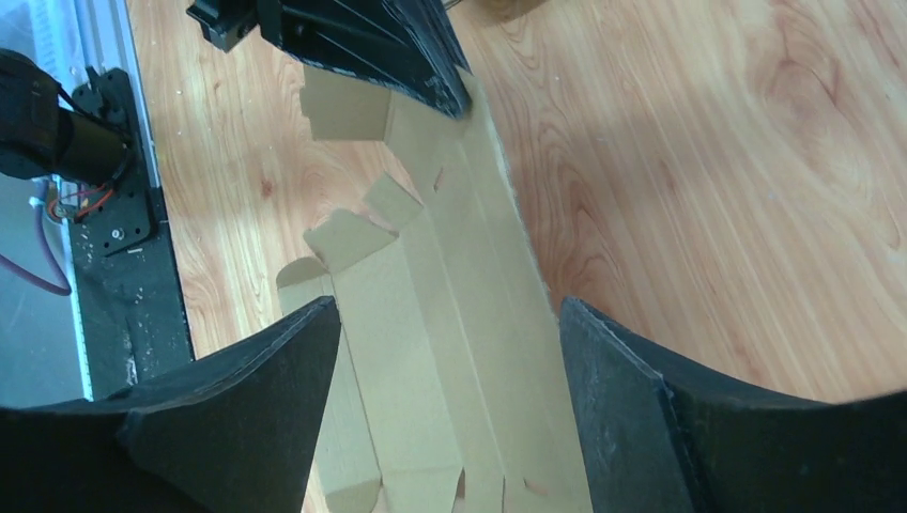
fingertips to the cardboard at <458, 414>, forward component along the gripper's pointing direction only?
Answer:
46mm.
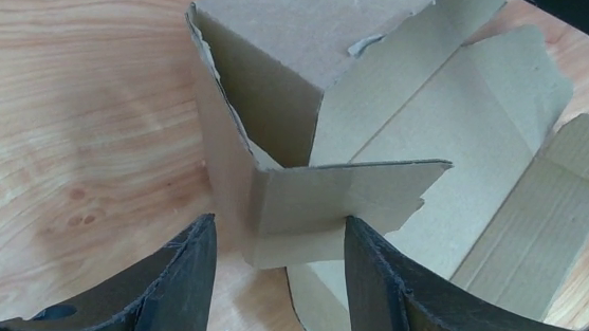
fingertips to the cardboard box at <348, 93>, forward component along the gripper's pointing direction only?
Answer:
108mm.
